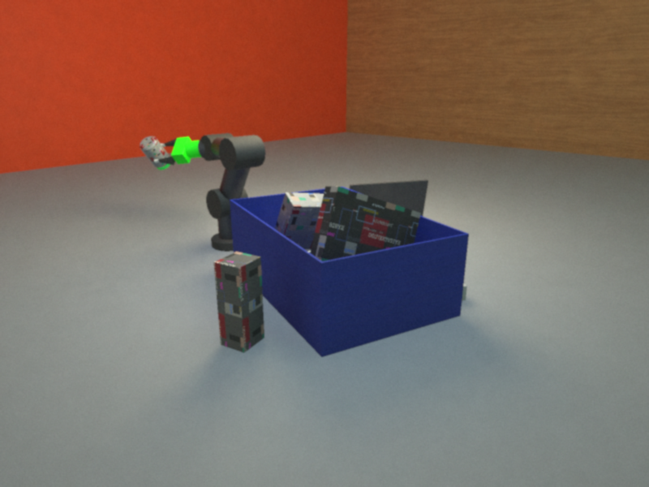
**Question:** Estimate the real-world distance between the jar near (x=154, y=152) and the box near (x=360, y=225).
**Answer:** ~116 centimeters

**Question:** Estimate the real-world distance between the point at (x=375, y=260) and the point at (x=229, y=294).
**Answer:** ~32 centimeters

**Question:** Estimate the real-world distance between the point at (x=222, y=238) and the point at (x=80, y=204).
**Answer:** ~104 centimeters

**Question:** Estimate the real-world distance between the point at (x=616, y=304) and the point at (x=325, y=327).
**Answer:** ~82 centimeters

**Question:** The box near (x=360, y=225) or the jar near (x=154, y=152), which one's closer?
**Answer:** the box

**Question:** How far into the scene is the point at (x=80, y=204), counting from the camera?
**Answer:** ~229 centimeters

**Question:** I'd like the distance from the camera to the point at (x=616, y=304).
**Answer:** ~126 centimeters

